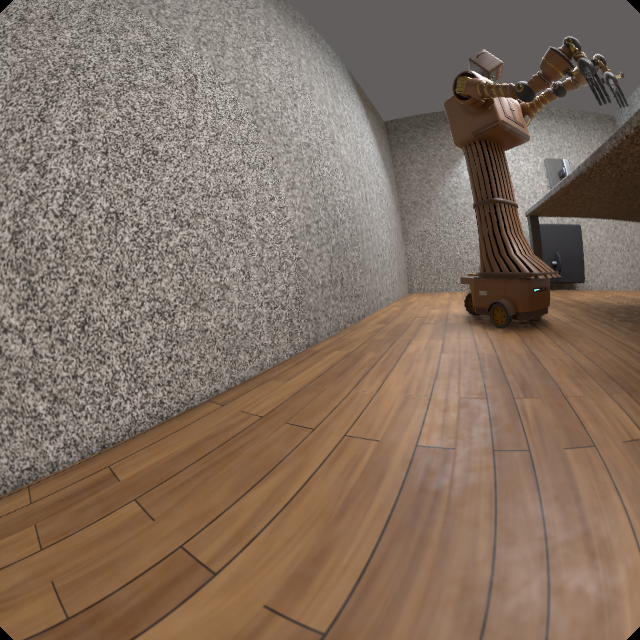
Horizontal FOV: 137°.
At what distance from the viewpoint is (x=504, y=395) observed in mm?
513

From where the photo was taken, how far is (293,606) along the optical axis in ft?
0.50

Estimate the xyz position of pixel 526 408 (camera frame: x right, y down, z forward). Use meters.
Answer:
(0.446, 0.191, 0.434)

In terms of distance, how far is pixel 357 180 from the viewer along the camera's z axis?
181.7cm

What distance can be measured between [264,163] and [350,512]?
1101mm

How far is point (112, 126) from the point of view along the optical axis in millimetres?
388

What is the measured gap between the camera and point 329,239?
1386mm

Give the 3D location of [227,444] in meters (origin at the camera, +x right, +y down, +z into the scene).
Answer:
(-0.186, 0.250, 0.475)

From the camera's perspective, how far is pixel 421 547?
21.2 cm

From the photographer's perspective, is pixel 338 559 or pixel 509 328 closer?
pixel 338 559

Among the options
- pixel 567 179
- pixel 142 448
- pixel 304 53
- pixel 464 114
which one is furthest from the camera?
pixel 304 53

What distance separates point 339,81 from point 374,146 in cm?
84.9

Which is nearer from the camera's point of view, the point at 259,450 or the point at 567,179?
the point at 259,450

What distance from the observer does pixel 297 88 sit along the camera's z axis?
109.4 centimetres

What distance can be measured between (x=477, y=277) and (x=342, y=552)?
139.3cm

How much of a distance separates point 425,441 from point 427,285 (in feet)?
10.18

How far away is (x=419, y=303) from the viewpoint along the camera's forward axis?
2295mm

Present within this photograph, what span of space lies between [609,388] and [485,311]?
0.90m

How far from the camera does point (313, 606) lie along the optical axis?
154 mm

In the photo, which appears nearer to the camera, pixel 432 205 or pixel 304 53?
pixel 304 53

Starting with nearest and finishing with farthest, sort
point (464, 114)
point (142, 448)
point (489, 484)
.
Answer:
1. point (489, 484)
2. point (142, 448)
3. point (464, 114)

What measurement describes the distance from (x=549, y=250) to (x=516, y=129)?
2.03m

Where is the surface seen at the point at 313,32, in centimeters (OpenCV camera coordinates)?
(-5.3, -232.2, 125.2)
